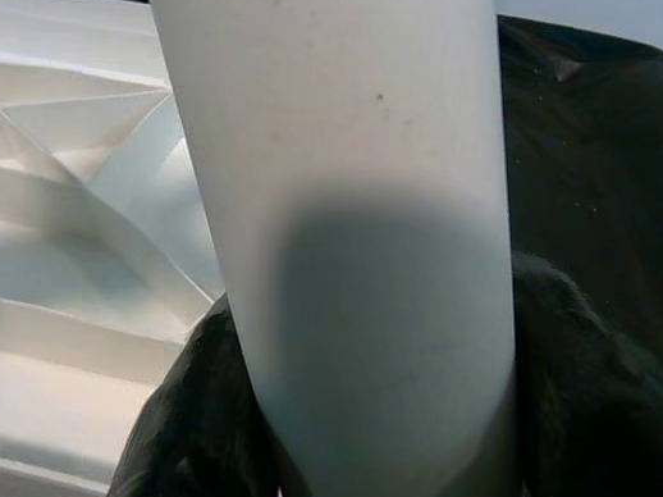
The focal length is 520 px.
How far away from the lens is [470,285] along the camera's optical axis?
0.060 metres

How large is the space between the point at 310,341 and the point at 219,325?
0.051 ft

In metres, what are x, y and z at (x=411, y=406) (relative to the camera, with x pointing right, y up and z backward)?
(0.009, -0.018, -0.061)

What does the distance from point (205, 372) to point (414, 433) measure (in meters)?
0.026

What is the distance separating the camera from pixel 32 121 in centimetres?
27.8

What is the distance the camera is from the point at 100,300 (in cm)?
21.5

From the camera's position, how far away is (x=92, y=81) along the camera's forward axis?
331 millimetres

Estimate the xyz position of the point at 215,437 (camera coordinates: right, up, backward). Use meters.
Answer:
(-0.013, -0.021, -0.058)

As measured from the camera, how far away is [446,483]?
0.065 meters

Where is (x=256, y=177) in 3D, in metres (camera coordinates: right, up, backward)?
(-0.008, 0.008, -0.056)

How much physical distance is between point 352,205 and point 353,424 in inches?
1.02

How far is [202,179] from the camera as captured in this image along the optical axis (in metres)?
0.061

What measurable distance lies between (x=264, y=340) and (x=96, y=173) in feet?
0.772

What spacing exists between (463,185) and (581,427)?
0.029 meters

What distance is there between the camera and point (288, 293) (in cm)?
5.9

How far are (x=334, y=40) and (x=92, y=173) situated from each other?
0.247m

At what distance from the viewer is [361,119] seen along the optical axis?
54 millimetres

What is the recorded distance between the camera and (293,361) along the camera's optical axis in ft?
0.200
